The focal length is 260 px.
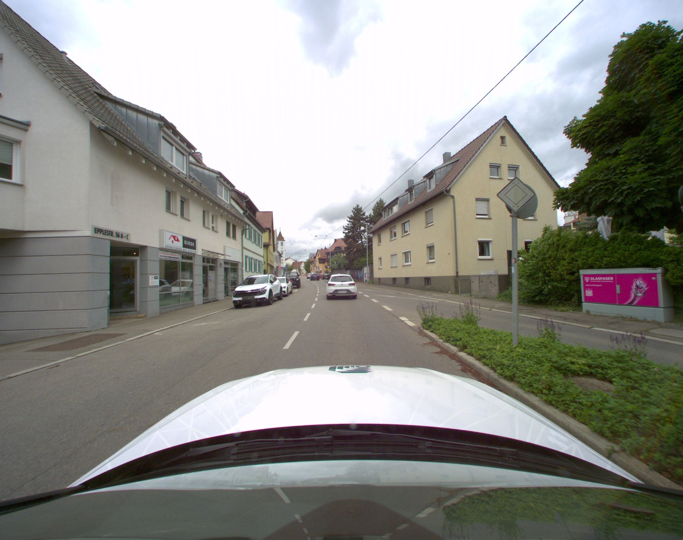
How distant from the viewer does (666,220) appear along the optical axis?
7.88m

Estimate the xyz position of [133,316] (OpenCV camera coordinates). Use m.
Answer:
(-8.28, 1.83, 9.93)

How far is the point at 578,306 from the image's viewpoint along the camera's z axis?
9.55 meters

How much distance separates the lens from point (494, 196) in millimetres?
4320

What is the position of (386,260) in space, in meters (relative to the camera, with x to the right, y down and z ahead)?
(4.57, -0.88, 29.37)

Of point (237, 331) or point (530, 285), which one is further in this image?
point (530, 285)

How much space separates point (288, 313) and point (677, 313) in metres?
11.9

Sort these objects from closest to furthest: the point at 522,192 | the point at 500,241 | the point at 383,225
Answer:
the point at 522,192, the point at 500,241, the point at 383,225

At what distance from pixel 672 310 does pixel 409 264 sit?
658 inches

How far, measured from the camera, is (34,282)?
783cm

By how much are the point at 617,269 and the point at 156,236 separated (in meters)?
17.0

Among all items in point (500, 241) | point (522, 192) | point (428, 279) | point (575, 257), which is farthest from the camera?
point (428, 279)

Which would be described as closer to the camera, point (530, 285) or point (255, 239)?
point (530, 285)

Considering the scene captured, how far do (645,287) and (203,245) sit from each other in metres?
18.8

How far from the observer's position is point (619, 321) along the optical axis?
296 inches

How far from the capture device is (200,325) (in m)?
8.63

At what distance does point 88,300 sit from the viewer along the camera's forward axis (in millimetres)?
7824

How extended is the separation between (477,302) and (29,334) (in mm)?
16974

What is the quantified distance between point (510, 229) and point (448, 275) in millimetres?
5596

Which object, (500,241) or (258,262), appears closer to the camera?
(500,241)

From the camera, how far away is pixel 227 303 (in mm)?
15039

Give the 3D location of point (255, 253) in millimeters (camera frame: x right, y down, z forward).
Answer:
(-9523, -1580, 26766)

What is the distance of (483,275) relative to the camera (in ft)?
47.6
